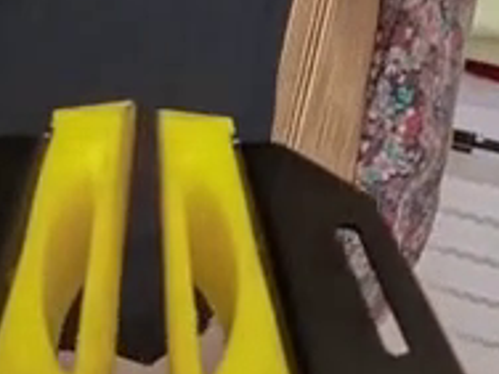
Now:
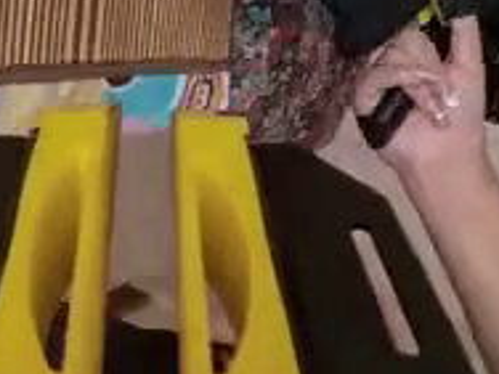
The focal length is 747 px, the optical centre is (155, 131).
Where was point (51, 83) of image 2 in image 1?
hidden
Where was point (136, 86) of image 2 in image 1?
hidden
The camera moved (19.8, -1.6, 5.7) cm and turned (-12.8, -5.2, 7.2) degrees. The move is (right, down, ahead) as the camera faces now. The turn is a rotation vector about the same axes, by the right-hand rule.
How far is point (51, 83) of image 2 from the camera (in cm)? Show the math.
Match in image 1: hidden, so can't triangulate
Depth by eye ≈ 49.7 cm
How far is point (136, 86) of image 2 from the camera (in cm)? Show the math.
Match in image 1: hidden, so can't triangulate
Depth by eye ≈ 58.7 cm
